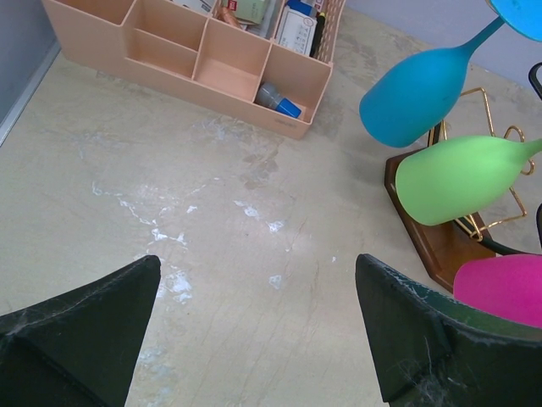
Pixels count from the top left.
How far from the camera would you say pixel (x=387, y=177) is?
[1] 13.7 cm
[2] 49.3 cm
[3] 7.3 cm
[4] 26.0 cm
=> 2
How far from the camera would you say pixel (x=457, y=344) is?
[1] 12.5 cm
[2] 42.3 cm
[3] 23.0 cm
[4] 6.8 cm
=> 4
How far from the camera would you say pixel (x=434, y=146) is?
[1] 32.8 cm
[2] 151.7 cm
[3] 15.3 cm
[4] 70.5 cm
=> 1
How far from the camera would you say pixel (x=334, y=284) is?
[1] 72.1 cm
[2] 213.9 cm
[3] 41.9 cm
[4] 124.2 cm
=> 3
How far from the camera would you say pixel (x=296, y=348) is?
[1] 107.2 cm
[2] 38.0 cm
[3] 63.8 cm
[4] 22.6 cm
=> 2
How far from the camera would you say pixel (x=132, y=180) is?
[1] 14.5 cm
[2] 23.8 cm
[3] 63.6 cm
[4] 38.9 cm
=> 4
